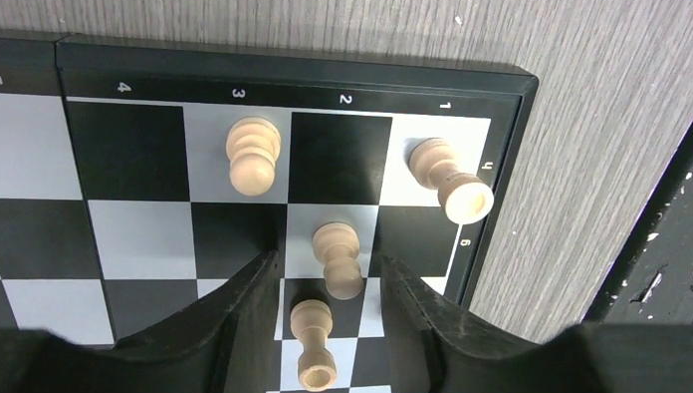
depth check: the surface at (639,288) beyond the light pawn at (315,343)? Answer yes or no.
yes
